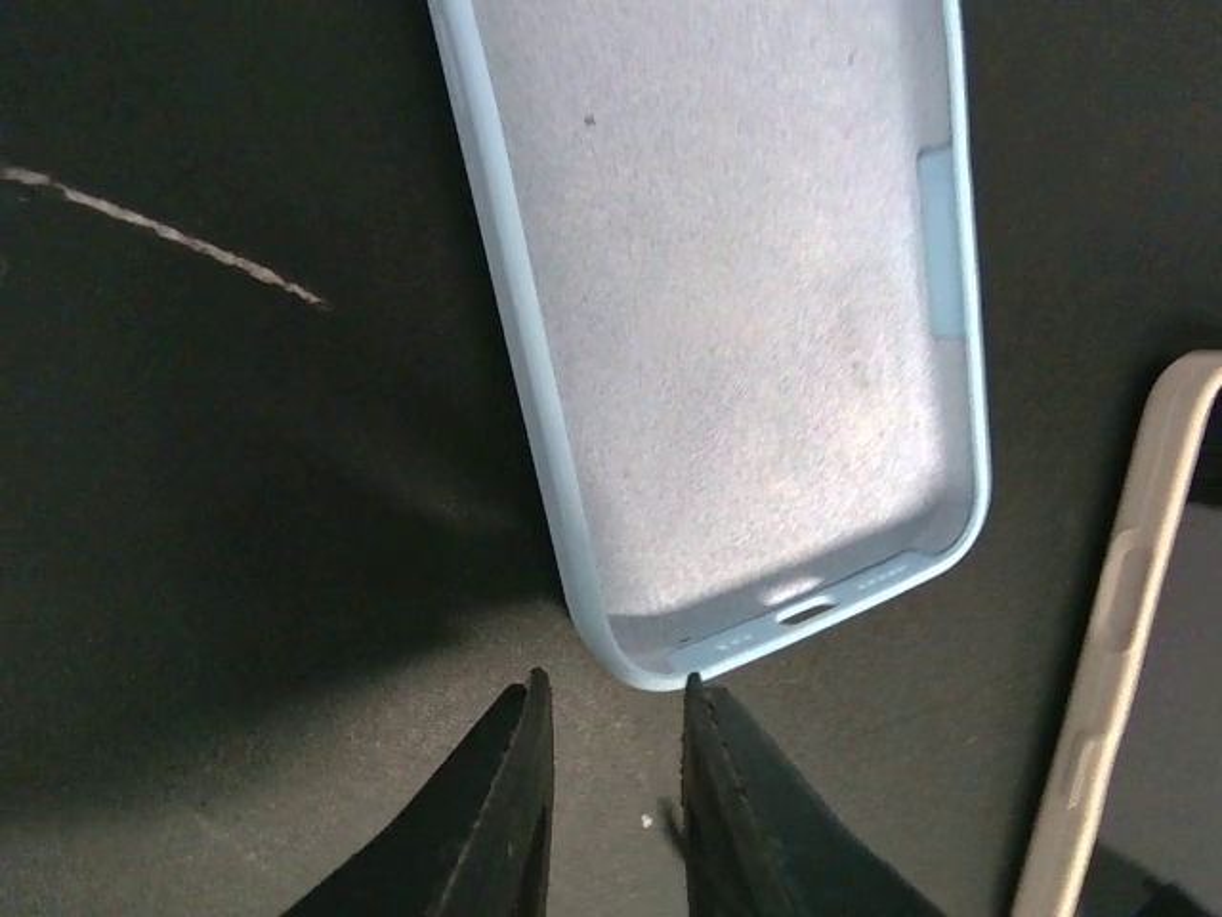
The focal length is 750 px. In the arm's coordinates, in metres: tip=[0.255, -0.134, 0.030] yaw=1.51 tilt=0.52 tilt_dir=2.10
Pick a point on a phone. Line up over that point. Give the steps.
Phone: at (1127, 841)
Going straight down, the gripper lands at: (558, 658)
Error right in the picture ~ 0.136 m
Error up in the picture ~ -0.067 m
Picture right, in the arm's axes = (cos(yaw), sin(yaw)) = (cos(1.51), sin(1.51)) = (0.061, 0.998)
Picture up, in the arm's axes = (-sin(yaw), cos(yaw)) = (-0.998, 0.061)
Move = error right * picture right + error up * picture up = 0.136 * (0.061, 0.998) + (-0.067) * (-0.998, 0.061) = (0.075, 0.132) m
Target = tip + move = (0.255, -0.134) + (0.075, 0.132) = (0.330, -0.002) m
Length of the move = sqrt(0.075**2 + 0.132**2) = 0.152 m
Lined up before the move (within 0.02 m)? 0.152 >= 0.02, so no
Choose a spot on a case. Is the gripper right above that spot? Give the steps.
Case: at (722, 186)
Going straight down, the gripper lands at: (558, 658)
Error right in the picture ~ 0.023 m
Error up in the picture ~ 0.070 m
Picture right, in the arm's axes = (cos(yaw), sin(yaw)) = (cos(1.51), sin(1.51)) = (0.061, 0.998)
Picture up, in the arm's axes = (-sin(yaw), cos(yaw)) = (-0.998, 0.061)
Move = error right * picture right + error up * picture up = 0.023 * (0.061, 0.998) + 0.070 * (-0.998, 0.061) = (-0.068, 0.027) m
Target = tip + move = (0.255, -0.134) + (-0.068, 0.027) = (0.187, -0.107) m
Length of the move = sqrt((-0.068)**2 + 0.027**2) = 0.073 m
Lined up (within 0.02 m)? 0.073 >= 0.02, so no
